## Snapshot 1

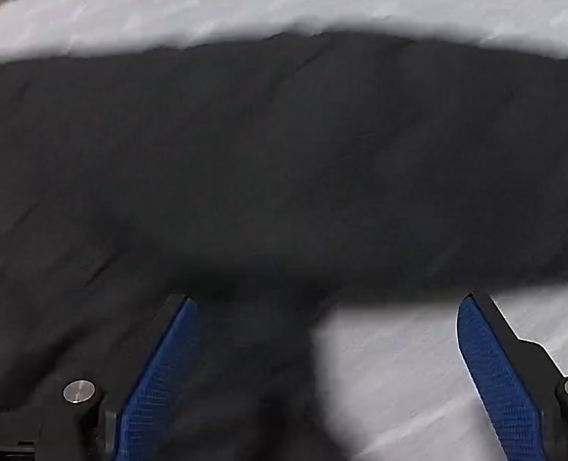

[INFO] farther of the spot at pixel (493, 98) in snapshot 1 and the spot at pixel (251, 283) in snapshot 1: spot at pixel (493, 98) in snapshot 1
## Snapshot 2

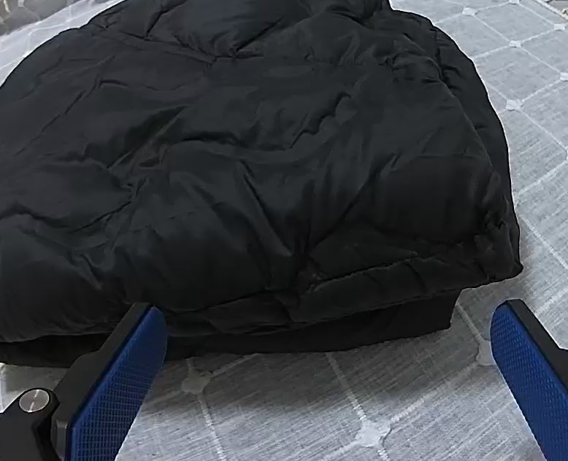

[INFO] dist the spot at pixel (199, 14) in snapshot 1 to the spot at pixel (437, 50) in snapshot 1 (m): 0.23
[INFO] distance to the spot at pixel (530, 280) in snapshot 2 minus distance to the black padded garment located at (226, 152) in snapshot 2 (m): 0.06
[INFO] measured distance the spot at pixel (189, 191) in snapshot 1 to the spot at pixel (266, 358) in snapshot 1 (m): 0.10
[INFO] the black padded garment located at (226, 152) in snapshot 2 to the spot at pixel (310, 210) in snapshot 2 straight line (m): 0.04
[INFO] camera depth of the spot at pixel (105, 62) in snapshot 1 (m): 0.34
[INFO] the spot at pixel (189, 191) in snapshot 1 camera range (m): 0.24
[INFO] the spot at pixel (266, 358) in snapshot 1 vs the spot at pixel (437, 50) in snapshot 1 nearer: spot at pixel (266, 358) in snapshot 1
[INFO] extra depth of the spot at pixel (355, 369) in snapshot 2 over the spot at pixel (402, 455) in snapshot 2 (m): 0.03
